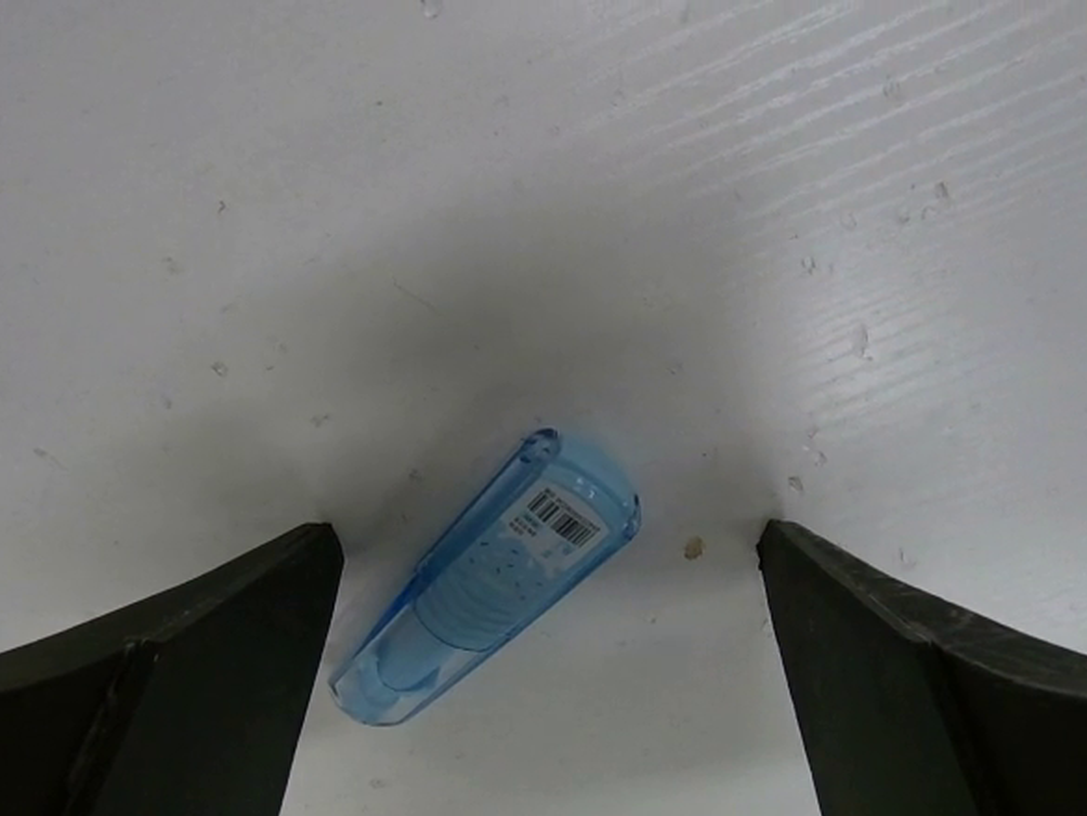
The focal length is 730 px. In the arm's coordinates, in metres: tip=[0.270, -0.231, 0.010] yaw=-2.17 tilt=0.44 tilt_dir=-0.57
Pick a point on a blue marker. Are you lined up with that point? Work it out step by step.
Blue marker: pixel (558, 510)
Where the gripper would land: (548, 535)
Offset right in the picture ≈ 0.003 m
Offset up in the picture ≈ 0.014 m
Picture right, in the arm's axes = (cos(yaw), sin(yaw)) = (cos(-2.17), sin(-2.17)) = (-0.564, -0.826)
Picture up, in the arm's axes = (-sin(yaw), cos(yaw)) = (0.826, -0.564)
Move = offset right × picture right + offset up × picture up = 0.003 × (-0.564, -0.826) + 0.014 × (0.826, -0.564) = (0.010, -0.010) m
Goal = tip + move = (0.270, -0.231) + (0.010, -0.010) = (0.280, -0.241) m
Distance to move = √(0.010² + (-0.010)²) = 0.014 m
Lined up (within 0.02 m)? 0.014 < 0.02, so yes
